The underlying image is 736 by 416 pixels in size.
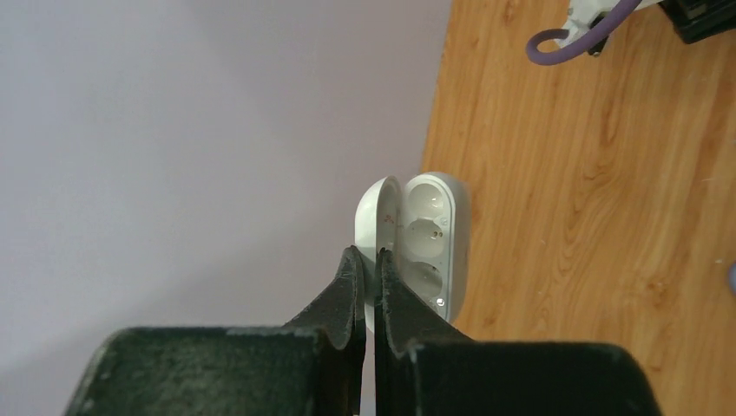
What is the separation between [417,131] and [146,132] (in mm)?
441

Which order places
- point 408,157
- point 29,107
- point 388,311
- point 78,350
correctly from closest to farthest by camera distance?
point 388,311, point 29,107, point 78,350, point 408,157

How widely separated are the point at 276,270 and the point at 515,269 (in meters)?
0.377

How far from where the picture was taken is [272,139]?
58.7cm

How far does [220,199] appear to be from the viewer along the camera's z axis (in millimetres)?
570

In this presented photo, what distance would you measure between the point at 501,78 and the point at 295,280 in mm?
466

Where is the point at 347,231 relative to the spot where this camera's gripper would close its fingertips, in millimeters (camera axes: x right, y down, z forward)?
(-48, 19, 531)

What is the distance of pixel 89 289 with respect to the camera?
0.512 meters

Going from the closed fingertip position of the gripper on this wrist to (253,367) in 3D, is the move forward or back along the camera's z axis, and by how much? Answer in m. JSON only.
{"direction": "back", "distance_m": 0.118}

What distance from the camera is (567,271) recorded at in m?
0.444

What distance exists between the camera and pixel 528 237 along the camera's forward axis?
0.495m

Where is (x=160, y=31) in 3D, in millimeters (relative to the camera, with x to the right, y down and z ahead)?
(-285, -239, 492)

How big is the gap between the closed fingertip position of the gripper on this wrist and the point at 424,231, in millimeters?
24

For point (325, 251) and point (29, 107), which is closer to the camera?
point (29, 107)

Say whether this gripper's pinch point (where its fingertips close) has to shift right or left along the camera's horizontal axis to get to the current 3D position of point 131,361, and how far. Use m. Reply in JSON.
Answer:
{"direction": "left", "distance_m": 0.019}

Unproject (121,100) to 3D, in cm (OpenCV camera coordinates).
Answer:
(-33.2, -14.7, 48.8)

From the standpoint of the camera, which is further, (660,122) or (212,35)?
(212,35)

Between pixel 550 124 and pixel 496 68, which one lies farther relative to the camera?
pixel 496 68

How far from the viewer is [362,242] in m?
0.139

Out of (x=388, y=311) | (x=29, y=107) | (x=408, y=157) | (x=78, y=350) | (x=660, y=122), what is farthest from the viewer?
(x=408, y=157)

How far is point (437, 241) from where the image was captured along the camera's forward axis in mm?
150

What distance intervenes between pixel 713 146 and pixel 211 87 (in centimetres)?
58.6

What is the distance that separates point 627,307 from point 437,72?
0.499 m

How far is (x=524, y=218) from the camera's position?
50.3 cm

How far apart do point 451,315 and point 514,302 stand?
39.7cm

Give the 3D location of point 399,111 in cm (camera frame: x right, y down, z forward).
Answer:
(4.5, -18.2, 68.0)

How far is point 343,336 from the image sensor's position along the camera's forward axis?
6.9cm
